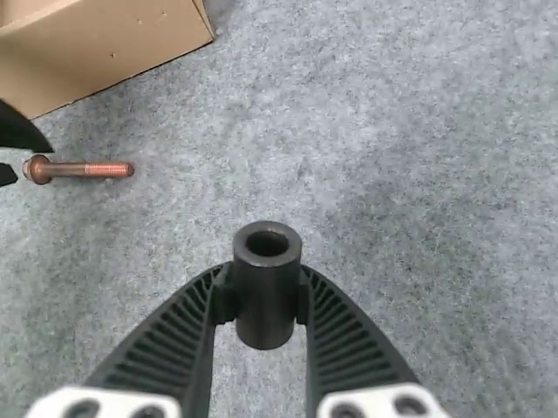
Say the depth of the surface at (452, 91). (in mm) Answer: 231 mm
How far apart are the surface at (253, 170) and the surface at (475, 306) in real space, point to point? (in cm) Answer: 14.0 cm
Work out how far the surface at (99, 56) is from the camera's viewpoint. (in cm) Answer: 26.3 cm
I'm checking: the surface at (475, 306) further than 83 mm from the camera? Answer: Yep
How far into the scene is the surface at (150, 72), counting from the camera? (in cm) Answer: 28.7 cm
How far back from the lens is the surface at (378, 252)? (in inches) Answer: 8.2 in
